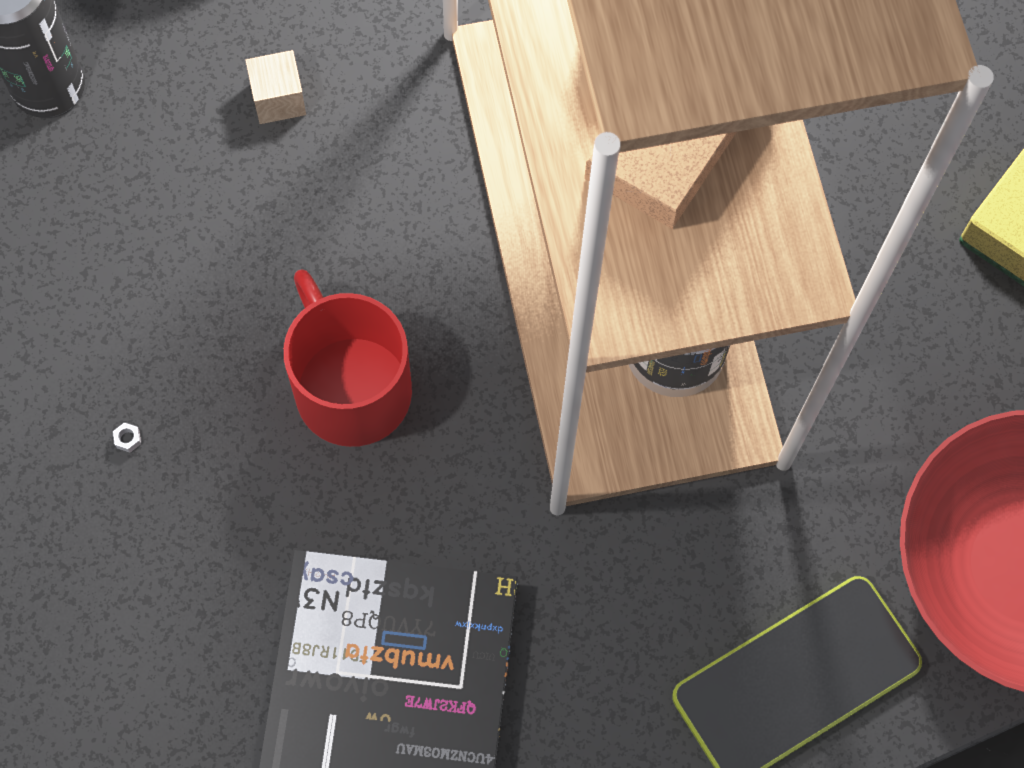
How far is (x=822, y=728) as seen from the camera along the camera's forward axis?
3.797 ft

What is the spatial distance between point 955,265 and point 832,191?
0.099 meters

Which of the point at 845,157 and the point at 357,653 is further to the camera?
the point at 845,157

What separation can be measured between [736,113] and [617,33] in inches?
2.32

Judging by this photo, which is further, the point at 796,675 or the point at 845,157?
the point at 845,157

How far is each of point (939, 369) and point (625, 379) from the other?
0.215m

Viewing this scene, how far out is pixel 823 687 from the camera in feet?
3.826

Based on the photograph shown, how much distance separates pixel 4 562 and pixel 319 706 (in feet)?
0.761

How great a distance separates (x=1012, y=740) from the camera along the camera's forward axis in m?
1.920

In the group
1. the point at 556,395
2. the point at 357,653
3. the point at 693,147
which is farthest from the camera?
the point at 556,395

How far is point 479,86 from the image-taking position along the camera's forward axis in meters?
1.307

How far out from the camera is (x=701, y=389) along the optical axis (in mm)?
1228

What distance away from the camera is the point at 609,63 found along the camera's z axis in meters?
0.739

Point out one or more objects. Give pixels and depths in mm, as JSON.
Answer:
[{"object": "phone", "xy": [797, 678], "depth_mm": 1168}, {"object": "block", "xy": [276, 87], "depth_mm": 1278}]

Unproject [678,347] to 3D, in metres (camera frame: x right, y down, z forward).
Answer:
(0.088, -0.019, 0.970)

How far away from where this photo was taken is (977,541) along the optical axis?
1.205m

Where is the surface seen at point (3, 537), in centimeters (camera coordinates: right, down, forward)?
(-33.1, 10.0, 120.0)

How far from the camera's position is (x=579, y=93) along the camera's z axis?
3.348ft
